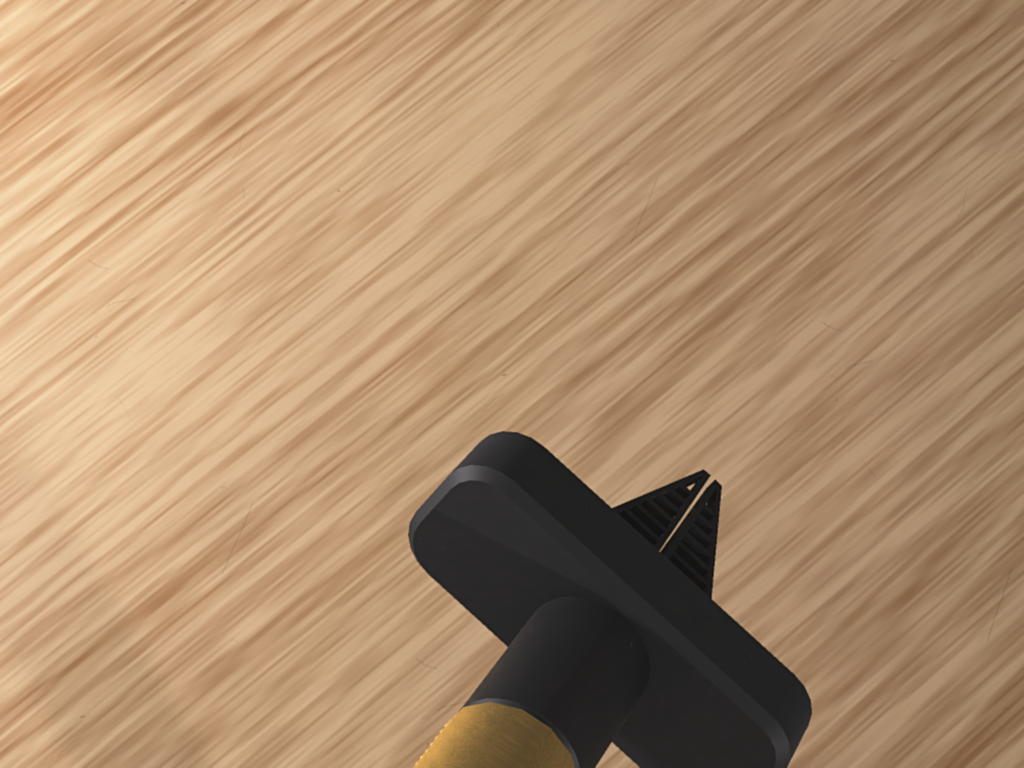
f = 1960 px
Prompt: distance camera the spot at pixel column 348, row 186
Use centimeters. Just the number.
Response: 92.2

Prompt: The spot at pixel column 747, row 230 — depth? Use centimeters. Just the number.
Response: 91.6

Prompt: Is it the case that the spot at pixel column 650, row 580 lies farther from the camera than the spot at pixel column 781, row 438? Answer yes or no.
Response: no

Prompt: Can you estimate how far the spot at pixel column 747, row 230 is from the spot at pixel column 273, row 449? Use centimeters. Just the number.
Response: 24.2

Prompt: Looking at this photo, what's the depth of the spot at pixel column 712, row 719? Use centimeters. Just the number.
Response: 60.5

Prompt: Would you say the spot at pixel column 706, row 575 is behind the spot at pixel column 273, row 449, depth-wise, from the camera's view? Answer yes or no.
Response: no

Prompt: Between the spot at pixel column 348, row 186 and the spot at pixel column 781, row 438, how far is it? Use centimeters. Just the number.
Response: 23.4

